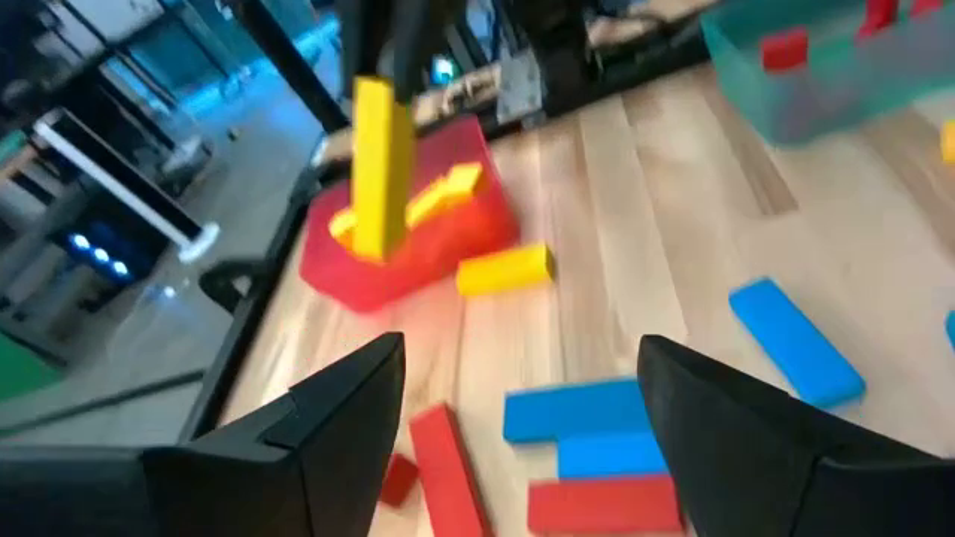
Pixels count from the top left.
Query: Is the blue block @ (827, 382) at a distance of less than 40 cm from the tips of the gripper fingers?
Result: yes
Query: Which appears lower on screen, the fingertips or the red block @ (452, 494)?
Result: the red block @ (452, 494)
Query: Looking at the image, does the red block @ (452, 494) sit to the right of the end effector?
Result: no
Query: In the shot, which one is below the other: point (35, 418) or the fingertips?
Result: point (35, 418)
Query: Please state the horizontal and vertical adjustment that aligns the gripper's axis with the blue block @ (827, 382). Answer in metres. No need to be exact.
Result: right 0.15 m, then down 0.07 m
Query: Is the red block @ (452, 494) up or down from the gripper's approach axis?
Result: down
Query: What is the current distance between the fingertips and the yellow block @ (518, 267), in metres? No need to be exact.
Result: 0.26 m
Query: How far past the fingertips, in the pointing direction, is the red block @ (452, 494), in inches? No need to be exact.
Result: 5 in
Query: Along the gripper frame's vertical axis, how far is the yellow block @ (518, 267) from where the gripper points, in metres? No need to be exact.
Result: down 0.07 m
